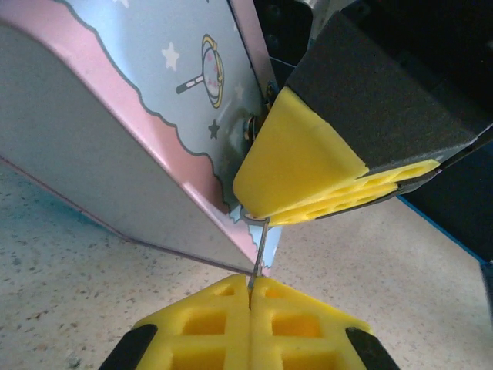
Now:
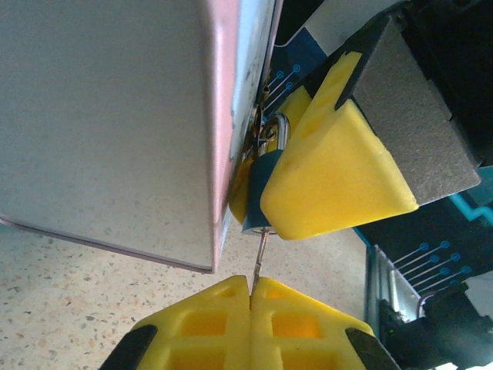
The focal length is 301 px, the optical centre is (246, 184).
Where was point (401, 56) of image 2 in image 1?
moved
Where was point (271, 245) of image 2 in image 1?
[361, 262]
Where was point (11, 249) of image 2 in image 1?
[125, 268]
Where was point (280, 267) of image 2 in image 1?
[376, 285]
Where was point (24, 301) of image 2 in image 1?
[139, 311]
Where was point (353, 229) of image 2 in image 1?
[457, 244]
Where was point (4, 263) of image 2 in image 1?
[121, 279]
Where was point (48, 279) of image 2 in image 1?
[155, 293]
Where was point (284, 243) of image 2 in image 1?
[376, 260]
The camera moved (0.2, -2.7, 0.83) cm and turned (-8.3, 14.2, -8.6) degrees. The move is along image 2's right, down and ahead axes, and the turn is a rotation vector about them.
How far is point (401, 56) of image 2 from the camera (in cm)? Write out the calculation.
Match in image 1: it moved, so can't triangulate
Estimated depth ≈ 8.9 cm
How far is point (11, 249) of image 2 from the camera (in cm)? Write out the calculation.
Match in image 1: (125, 268)
Lens distortion: small
With the camera's turn undone = (125, 268) rotated by (8.3, -14.2, 8.6) degrees = (22, 204)
Parallax in y = 204 - 249 = -45 px
Pixels from centre = 204 - 184 = 20 px
Depth = (focal length × move down - pixels from centre × move ahead) / parallax = (301 × (-2.7) - 20 × 0.83) / (-45) = (-812.7 - 16.6) / (-45) = -829.3 / (-45) = 18.4 cm
